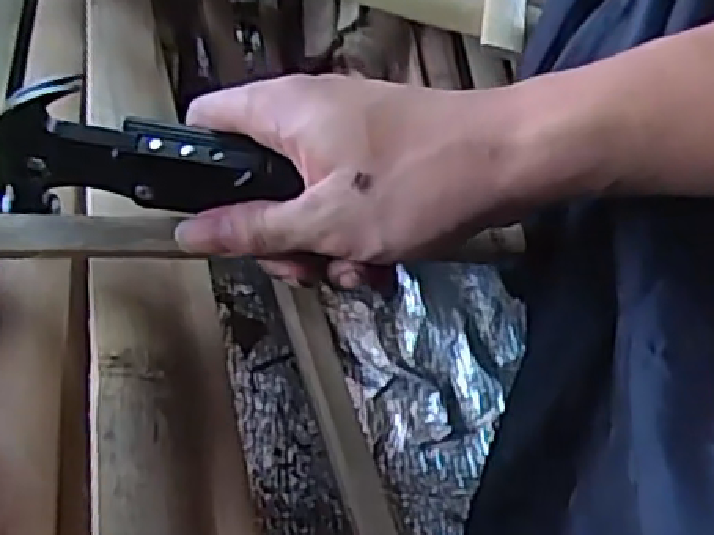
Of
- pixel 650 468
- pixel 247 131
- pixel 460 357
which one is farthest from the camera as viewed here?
pixel 460 357

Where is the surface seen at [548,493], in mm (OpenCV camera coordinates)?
(71, 84, 348)

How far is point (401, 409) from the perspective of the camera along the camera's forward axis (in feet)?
1.50

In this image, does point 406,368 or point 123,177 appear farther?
point 406,368

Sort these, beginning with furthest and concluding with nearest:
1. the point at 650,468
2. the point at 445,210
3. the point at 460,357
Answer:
the point at 460,357 > the point at 445,210 > the point at 650,468

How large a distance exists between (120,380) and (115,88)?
0.16 m

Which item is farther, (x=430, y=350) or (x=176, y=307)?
(x=430, y=350)

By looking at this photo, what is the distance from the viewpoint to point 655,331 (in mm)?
286

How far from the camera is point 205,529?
11.66 inches

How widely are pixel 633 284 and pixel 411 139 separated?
0.289 feet

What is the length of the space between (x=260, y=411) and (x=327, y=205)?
0.18m

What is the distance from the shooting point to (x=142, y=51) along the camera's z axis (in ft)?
1.47

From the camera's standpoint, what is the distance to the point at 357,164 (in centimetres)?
31.0

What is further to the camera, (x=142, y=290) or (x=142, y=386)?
(x=142, y=290)

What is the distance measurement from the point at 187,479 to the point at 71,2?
27.0 cm

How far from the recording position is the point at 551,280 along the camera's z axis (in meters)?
0.37

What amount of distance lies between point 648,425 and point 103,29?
12.53 inches

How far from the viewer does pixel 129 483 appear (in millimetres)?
289

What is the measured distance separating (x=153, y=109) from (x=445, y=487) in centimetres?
22.0

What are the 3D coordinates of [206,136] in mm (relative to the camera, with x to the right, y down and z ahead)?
(-55, -49, 342)

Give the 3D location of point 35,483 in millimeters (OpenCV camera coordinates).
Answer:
(-101, 68, 288)

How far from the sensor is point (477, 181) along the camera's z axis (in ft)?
1.00

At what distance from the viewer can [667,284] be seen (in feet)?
1.00
